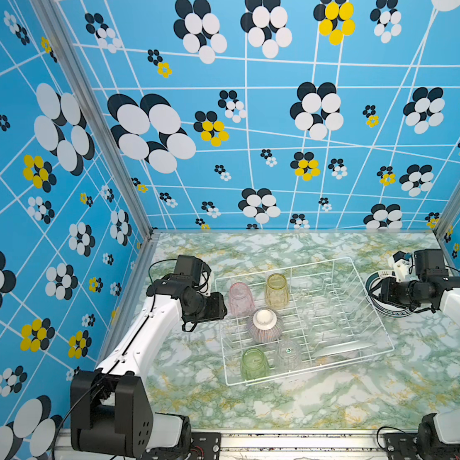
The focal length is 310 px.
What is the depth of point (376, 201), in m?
1.156
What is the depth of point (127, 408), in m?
0.410
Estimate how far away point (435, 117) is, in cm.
91.6
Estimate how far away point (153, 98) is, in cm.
87.5
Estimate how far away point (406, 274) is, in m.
0.801
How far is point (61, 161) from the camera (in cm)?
78.1
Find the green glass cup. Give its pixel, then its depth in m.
(254, 362), 0.787 m
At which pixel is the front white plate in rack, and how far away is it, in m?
(341, 348), 0.762 m
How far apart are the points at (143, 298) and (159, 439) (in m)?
0.561
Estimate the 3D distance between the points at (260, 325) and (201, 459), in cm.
35.0
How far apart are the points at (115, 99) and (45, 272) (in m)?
0.517
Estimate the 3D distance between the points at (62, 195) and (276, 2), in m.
0.722
